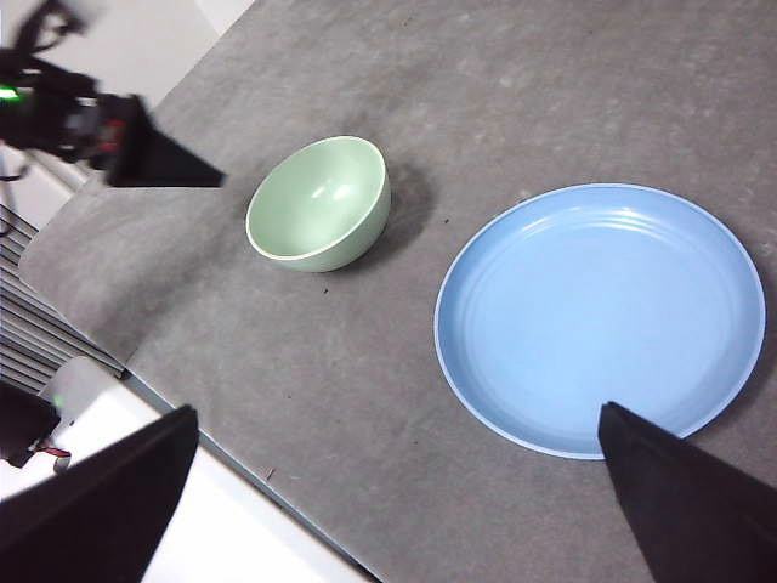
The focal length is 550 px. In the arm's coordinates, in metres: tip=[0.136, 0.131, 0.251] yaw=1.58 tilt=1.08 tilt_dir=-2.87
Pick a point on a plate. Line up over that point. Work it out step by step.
Plate: pixel (601, 316)
Going straight down, the gripper lands: below the image
Offset right in the image ≈ 0.044 m
Offset up in the image ≈ 0.159 m
Image right, in the arm's axes = (cos(yaw), sin(yaw)) = (cos(1.58), sin(1.58)) = (-0.009, 1.000)
Image up, in the arm's axes = (-sin(yaw), cos(yaw)) = (-1.000, -0.009)
Move = offset right · image right + offset up · image up = 0.044 · (-0.009, 1.000) + 0.159 · (-1.000, -0.009) = (-0.159, 0.043) m
New position = tip + move = (0.136, 0.131) + (-0.159, 0.043) = (-0.023, 0.174) m
Distance to move = √((-0.159)² + 0.043²) = 0.165 m
Lined up before the move (within 0.02 m)? 0.165 ≥ 0.02, so no
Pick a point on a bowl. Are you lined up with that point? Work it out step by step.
Bowl: pixel (318, 202)
Going straight down, the gripper lands: below the image
Offset right in the image ≈ -0.182 m
Offset up in the image ≈ 0.342 m
Image right, in the arm's axes = (cos(yaw), sin(yaw)) = (cos(1.58), sin(1.58)) = (-0.009, 1.000)
Image up, in the arm's axes = (-sin(yaw), cos(yaw)) = (-1.000, -0.009)
Move = offset right · image right + offset up · image up = -0.182 · (-0.009, 1.000) + 0.342 · (-1.000, -0.009) = (-0.340, -0.185) m
New position = tip + move = (0.136, 0.131) + (-0.340, -0.185) = (-0.204, -0.054) m
Distance to move = √((-0.340)² + (-0.185)²) = 0.387 m
Lined up (within 0.02 m)? 0.387 ≥ 0.02, so no
